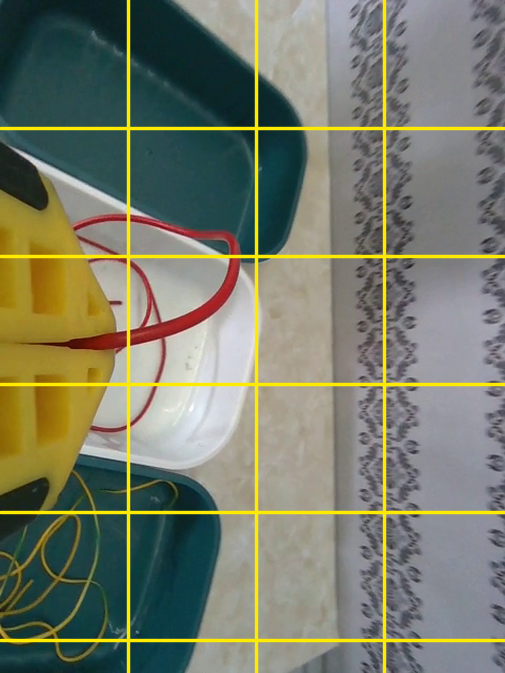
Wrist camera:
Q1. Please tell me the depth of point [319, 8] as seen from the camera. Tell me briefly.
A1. Roughly 49.1 centimetres.

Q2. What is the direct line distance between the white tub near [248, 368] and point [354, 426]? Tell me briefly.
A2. Looks like 18.2 centimetres.

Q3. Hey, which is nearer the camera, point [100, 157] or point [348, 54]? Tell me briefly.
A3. Point [100, 157] is nearer the lens.

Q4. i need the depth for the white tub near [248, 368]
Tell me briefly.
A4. The white tub near [248, 368] sits about 33.0 centimetres away.

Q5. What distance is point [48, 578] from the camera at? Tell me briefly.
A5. Around 29.5 centimetres.

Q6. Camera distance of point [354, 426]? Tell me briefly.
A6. The camera is 45.1 centimetres from point [354, 426].

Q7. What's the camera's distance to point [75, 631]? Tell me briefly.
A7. Around 30.4 centimetres.

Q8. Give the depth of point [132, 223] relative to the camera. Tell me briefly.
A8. It's 29.2 centimetres away.

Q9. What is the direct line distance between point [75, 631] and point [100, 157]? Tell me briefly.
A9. Somewhere around 36.6 centimetres.

